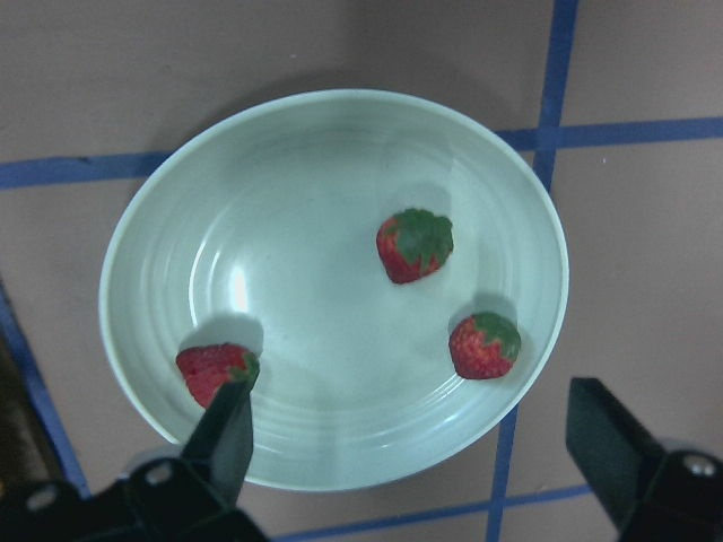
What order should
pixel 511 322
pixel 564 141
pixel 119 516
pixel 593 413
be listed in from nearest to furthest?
pixel 119 516, pixel 593 413, pixel 564 141, pixel 511 322

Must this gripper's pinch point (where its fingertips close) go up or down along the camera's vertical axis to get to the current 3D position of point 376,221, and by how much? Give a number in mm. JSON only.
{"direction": "up", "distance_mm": 59}

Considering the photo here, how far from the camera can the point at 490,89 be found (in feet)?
0.706

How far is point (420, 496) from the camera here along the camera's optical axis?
0.325 metres

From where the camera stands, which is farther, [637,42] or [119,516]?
[637,42]

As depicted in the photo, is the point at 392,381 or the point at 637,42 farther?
the point at 392,381

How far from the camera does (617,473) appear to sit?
115 mm

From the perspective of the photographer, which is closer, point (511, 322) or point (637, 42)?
point (637, 42)

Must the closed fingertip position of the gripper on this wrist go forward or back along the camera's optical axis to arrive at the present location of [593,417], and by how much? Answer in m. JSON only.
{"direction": "back", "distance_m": 0.032}

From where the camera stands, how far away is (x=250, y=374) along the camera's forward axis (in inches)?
9.27

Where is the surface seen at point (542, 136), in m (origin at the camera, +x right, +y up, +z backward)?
(0.074, 0.058, -0.228)

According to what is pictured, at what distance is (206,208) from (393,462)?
6.39 inches

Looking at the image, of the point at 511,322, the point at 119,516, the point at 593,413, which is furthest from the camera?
the point at 511,322

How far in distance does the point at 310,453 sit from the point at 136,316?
114 mm

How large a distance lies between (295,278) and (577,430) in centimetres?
13.6

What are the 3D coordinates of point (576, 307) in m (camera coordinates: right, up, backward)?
(0.107, -0.020, -0.276)

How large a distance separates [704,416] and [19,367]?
1.267 ft

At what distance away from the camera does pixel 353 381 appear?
0.265 meters

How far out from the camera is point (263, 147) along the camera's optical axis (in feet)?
0.642

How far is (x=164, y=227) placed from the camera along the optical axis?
201mm

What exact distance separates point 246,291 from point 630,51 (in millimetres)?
191

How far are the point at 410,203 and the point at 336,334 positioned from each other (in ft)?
0.238

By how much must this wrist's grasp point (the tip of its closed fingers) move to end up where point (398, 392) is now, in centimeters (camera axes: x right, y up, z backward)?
(0.3, -2.5, -11.3)

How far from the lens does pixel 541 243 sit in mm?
229

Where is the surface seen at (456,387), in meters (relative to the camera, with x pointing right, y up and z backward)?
(0.044, -0.061, -0.272)

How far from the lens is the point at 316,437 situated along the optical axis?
0.272 m

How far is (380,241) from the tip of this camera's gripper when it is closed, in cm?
7.7
